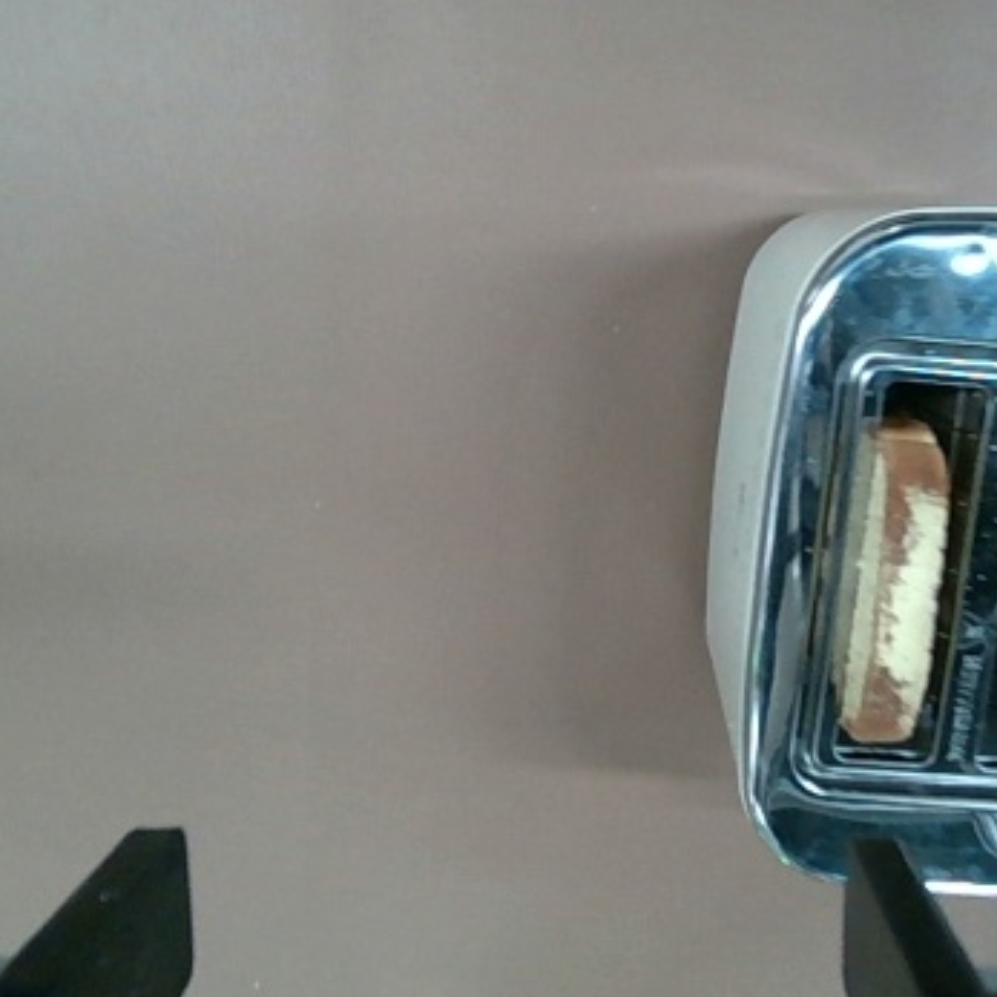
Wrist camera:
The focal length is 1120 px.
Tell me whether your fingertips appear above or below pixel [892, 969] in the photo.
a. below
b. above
b.
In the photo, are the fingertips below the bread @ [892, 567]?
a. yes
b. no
a.
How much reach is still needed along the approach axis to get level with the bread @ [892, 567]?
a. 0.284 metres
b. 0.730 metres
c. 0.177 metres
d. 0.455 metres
c.
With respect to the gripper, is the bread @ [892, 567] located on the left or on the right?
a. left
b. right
b.
